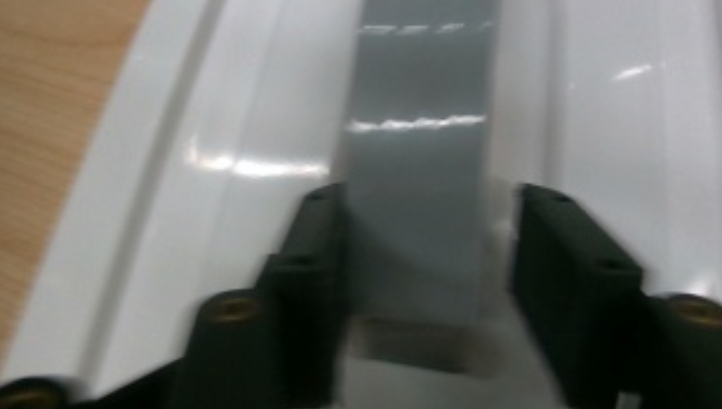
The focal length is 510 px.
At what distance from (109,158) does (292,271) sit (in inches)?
3.47

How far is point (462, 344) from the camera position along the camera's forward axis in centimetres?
11.3

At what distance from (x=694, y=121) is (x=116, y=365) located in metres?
0.155

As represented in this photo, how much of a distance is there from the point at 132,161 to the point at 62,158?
0.75 inches

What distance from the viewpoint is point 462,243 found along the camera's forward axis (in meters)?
0.080

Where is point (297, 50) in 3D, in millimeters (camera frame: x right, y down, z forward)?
(-18, -44, 146)

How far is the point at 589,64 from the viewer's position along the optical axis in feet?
0.456

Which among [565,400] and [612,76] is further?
[612,76]

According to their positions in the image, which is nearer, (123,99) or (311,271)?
(311,271)

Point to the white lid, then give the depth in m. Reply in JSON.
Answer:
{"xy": [638, 135], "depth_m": 0.130}

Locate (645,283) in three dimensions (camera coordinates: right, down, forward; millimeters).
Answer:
(39, 11, 69)

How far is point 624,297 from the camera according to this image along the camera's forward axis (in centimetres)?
6.9

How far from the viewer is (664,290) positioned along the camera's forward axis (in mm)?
115

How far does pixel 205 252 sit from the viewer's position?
0.410 ft

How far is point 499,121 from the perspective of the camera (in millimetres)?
134

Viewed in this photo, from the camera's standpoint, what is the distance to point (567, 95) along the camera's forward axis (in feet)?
0.445

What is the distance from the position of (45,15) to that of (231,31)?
58mm

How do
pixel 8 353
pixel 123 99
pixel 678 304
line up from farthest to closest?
1. pixel 123 99
2. pixel 8 353
3. pixel 678 304
